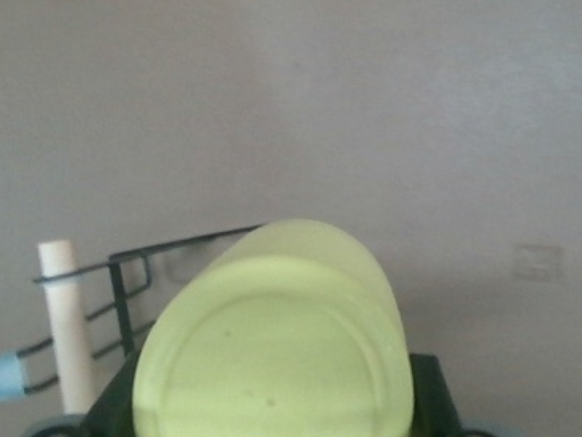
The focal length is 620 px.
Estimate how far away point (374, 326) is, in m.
0.123
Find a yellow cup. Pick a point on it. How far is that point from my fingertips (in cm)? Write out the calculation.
Where the fingertips would meet: at (287, 382), depth ≈ 16.4 cm
Yellow cup: at (272, 385), depth ≈ 12.3 cm
Forward = object depth − fingertip depth = 12.3 − 16.4 = -4.1 cm
Right of the fingertips ≈ 0.0 cm
Down from the fingertips ≈ -1.4 cm
Straight-line distance = √(forward² + right² + down²) = √((-4.1)² + 0.0² + (-1.4)²) = 4.3 cm
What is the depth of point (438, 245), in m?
0.395
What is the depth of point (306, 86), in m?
0.413
